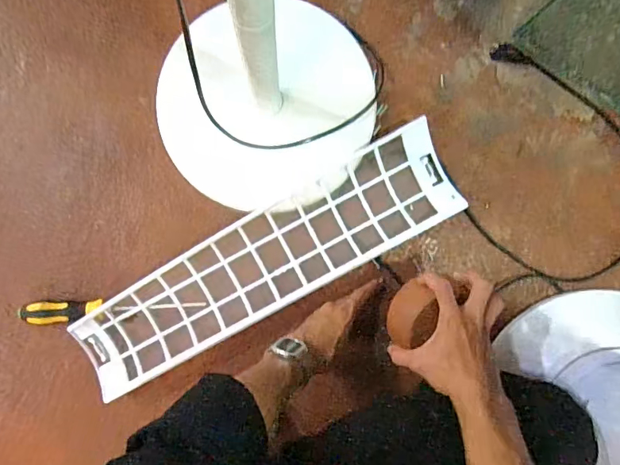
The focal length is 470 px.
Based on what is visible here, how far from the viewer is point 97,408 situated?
64.8 centimetres

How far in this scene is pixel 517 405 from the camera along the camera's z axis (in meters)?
0.597

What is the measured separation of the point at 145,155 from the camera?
63.6 cm

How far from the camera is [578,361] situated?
0.602m

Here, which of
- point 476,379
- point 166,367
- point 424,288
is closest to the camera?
point 476,379

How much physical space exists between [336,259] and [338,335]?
11.7 cm

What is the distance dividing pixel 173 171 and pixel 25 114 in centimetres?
22.1

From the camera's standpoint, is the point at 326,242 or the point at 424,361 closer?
the point at 424,361

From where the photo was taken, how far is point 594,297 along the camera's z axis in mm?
637

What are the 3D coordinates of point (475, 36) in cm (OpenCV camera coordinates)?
(22.8, -27.1, 65.0)

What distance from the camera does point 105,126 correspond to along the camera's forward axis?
2.080 feet

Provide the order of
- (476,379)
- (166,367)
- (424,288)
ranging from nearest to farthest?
(476,379)
(424,288)
(166,367)

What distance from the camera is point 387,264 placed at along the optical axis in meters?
0.643

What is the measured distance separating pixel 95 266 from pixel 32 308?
92mm

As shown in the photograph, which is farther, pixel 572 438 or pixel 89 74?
pixel 89 74

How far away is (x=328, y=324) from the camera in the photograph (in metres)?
0.562

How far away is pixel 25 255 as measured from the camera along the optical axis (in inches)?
25.29

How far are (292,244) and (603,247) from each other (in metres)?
0.430

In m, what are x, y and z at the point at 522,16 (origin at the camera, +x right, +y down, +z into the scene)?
(0.290, -0.295, 0.646)

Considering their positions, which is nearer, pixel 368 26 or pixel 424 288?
pixel 424 288

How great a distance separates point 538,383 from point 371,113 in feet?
1.329

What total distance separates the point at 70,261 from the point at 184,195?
18.8cm

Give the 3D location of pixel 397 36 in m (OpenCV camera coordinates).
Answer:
(0.119, -0.268, 0.644)
